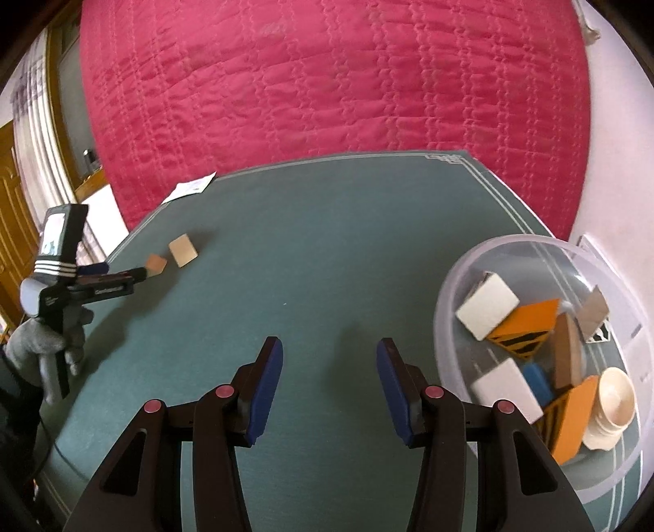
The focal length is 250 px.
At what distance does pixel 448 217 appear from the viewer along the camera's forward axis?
281 mm

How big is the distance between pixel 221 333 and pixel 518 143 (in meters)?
0.766

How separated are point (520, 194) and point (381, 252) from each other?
0.615 meters

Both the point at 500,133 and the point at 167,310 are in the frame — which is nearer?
the point at 167,310

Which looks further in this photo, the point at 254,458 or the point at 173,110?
the point at 173,110

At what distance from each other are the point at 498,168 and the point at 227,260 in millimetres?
678

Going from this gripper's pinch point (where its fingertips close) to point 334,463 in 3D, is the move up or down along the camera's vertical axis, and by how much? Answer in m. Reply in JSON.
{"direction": "down", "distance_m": 0.070}

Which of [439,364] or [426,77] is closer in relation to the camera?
[439,364]

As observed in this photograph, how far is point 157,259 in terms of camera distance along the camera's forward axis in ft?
1.001

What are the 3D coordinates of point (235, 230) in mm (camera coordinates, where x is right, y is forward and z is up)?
(-132, 341, 68)

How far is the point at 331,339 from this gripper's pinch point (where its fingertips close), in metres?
0.057

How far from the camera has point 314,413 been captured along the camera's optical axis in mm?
144

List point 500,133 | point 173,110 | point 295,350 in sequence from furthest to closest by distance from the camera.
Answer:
point 173,110 → point 500,133 → point 295,350

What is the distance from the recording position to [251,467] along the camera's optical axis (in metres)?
0.119

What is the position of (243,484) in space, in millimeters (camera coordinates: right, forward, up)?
(-52, 110, -126)

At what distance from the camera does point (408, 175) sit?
396mm

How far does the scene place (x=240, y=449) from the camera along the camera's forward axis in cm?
12.8

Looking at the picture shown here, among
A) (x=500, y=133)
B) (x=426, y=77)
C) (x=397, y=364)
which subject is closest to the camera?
(x=397, y=364)

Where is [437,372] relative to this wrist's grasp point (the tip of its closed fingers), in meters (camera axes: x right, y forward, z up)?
(0.072, 0.020, -0.026)

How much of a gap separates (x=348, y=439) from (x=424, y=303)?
0.120 m

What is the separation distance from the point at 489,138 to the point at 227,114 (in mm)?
679

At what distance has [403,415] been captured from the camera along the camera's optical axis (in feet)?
0.228

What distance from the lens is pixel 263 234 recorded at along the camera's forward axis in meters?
0.317

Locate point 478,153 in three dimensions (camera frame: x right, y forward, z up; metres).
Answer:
(0.386, 0.507, 0.320)

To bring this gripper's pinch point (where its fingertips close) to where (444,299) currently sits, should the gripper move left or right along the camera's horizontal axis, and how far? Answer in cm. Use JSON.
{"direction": "right", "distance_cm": 7.5}

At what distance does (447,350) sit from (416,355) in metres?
0.040

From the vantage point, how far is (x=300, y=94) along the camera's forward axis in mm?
487
